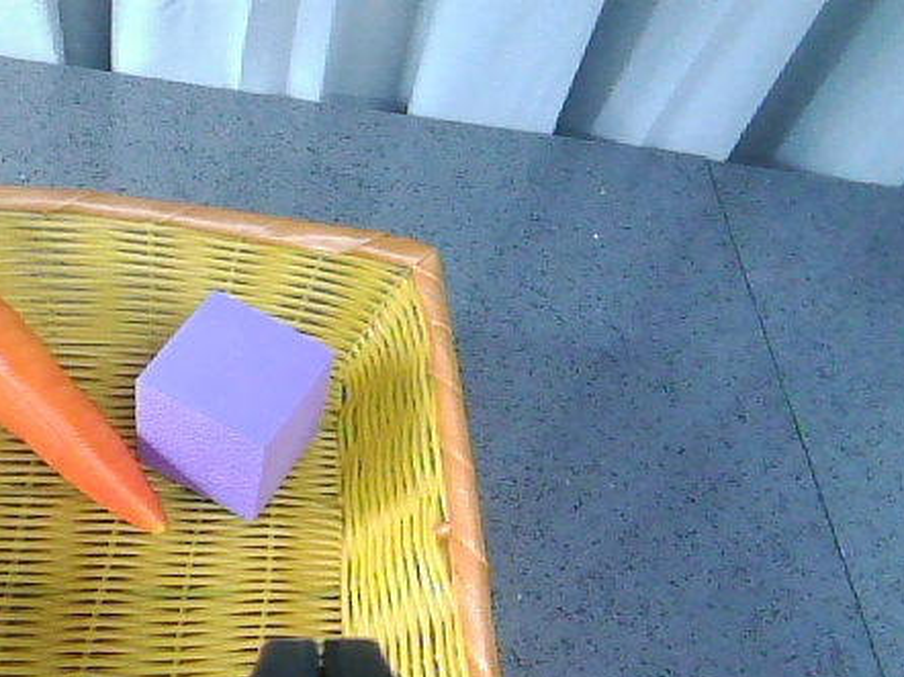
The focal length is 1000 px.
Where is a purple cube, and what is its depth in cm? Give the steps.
Location: (232, 393)
Endpoints: (184, 484), (275, 317)
Apparent size = √((275 - 184)² + (484 - 317)²) = 190 px
Physical size ≈ 8.1 cm
Distance = focal length · physical size / apparent size = 1000 · 8.1 / 190 = 42.6 cm
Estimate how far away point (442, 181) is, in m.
0.59
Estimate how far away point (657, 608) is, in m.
0.46
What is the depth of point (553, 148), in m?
0.63
